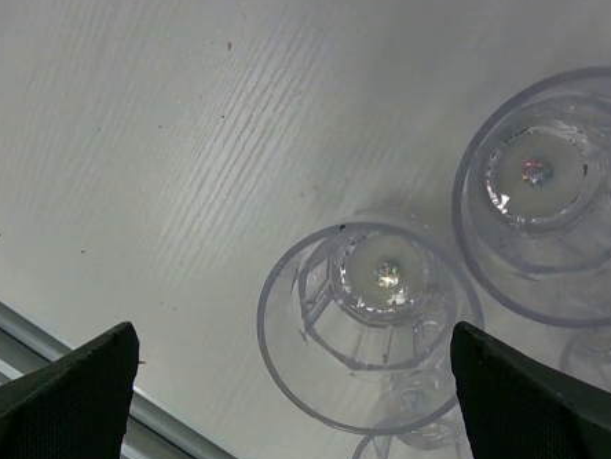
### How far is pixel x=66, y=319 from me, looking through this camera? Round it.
33 cm

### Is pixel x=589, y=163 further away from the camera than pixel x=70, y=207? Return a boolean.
false

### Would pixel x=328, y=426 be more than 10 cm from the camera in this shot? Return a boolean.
true

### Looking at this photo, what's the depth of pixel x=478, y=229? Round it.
26 cm

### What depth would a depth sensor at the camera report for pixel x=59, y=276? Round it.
32 cm

